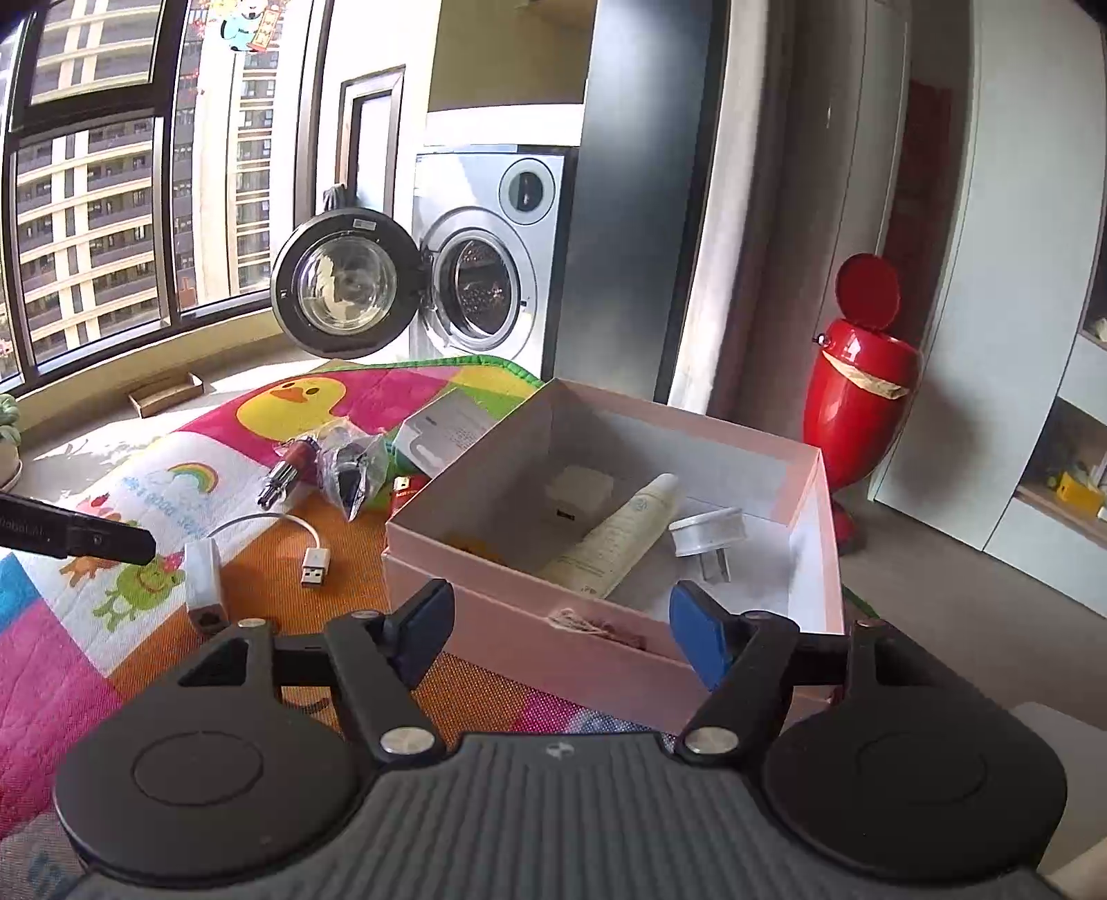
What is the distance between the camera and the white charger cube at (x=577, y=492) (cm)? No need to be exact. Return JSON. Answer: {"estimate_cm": 33}
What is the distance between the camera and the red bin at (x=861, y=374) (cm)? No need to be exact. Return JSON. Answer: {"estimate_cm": 95}
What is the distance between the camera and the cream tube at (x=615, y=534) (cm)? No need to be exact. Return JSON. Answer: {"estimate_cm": 30}
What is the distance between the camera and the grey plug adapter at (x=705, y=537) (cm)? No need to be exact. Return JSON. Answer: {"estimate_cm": 29}
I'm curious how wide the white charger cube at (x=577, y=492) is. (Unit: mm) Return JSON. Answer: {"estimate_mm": 41}
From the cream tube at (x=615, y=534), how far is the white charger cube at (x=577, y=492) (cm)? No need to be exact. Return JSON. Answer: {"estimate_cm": 4}
